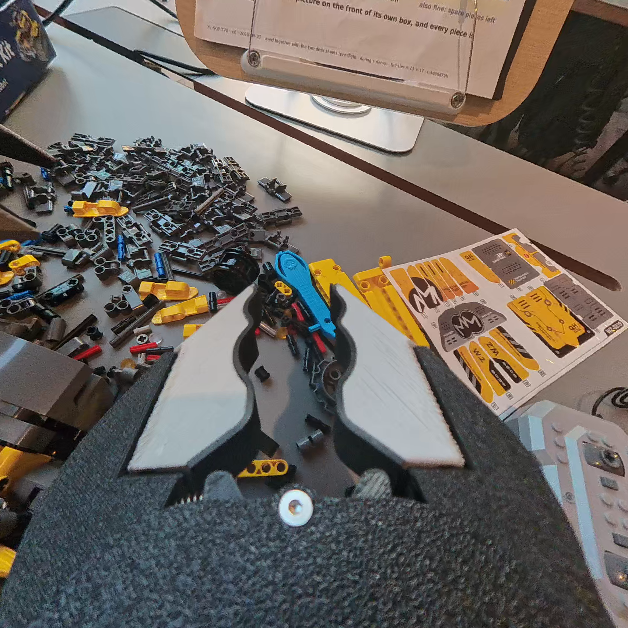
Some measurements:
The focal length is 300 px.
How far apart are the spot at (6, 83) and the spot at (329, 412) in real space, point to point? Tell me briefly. Estimated: 444 mm.
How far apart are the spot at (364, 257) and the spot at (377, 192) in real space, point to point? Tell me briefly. Estimated: 97 mm.
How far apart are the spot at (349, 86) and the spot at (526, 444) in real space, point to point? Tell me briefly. Estimated: 313 mm.
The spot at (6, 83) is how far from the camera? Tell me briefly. 284 mm or so.
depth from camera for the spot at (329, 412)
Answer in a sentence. The depth is 186 mm.
